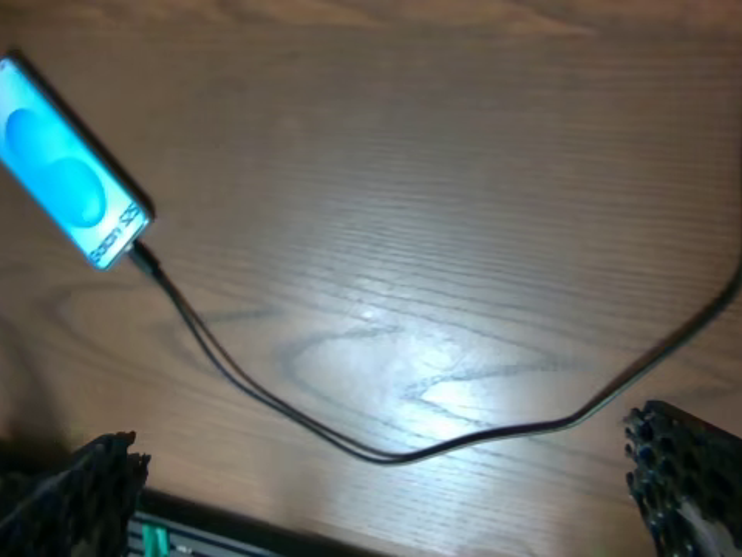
(1) Tell me the sideways distance I'd have to cover to line up with the phone. (Unit: cm)
Solution: Roughly 21.8 cm left for the phone.
(2) How much reach is still needed along the approach axis to get level with the phone? (Unit: cm)
Solution: It's 27.4 cm.
(3) In the camera on the hand, the phone is how much up or down from the gripper center line? (Unit: cm)
Solution: You need 0.6 cm up.
